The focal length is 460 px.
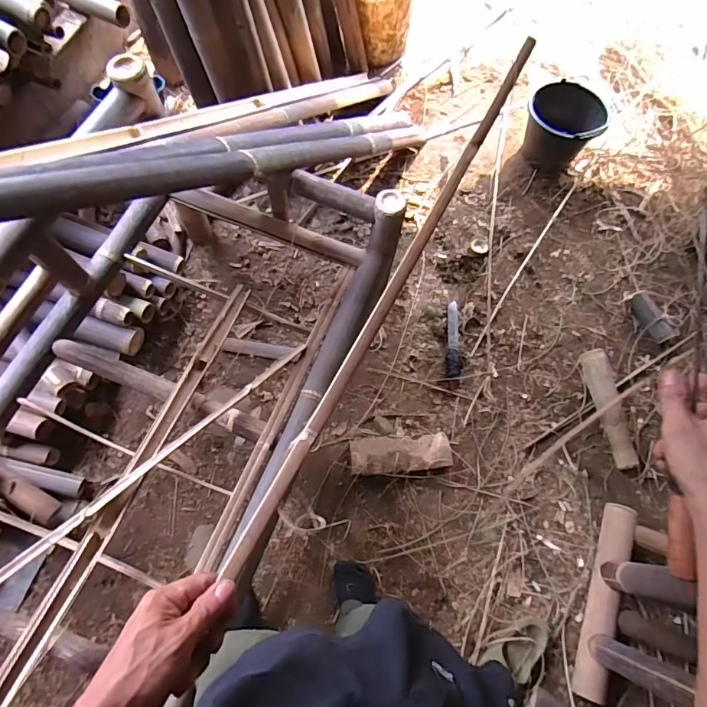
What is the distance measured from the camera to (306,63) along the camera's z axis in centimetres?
153.1

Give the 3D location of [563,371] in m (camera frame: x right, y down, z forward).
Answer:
(0.662, 0.057, 1.447)

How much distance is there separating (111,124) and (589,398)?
4.811 ft

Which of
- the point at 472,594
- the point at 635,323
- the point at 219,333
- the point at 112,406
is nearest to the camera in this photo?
the point at 219,333

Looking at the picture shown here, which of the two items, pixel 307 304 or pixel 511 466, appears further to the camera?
pixel 307 304

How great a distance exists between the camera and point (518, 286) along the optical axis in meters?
1.53

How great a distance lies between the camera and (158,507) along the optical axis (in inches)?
49.76

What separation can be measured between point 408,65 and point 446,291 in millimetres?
991

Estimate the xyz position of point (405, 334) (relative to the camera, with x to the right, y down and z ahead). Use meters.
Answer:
(0.167, -0.059, 1.466)

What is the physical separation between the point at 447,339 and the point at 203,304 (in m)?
0.79

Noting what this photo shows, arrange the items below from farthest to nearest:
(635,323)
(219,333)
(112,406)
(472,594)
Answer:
1. (635,323)
2. (112,406)
3. (472,594)
4. (219,333)

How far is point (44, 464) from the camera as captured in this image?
1.21 m

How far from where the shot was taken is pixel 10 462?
1.20 meters

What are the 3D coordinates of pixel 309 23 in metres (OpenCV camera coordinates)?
(-0.148, -1.110, 1.552)

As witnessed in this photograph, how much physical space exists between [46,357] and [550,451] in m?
1.36

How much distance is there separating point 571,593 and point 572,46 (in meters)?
1.99

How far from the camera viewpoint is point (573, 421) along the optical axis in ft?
4.60

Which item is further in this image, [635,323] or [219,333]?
[635,323]

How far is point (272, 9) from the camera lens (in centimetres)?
135.0

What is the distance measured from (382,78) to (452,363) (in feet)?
3.90

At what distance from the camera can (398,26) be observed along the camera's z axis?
1.68 m

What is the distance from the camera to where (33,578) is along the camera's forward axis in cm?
116.3

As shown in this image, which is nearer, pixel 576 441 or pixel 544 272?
pixel 576 441
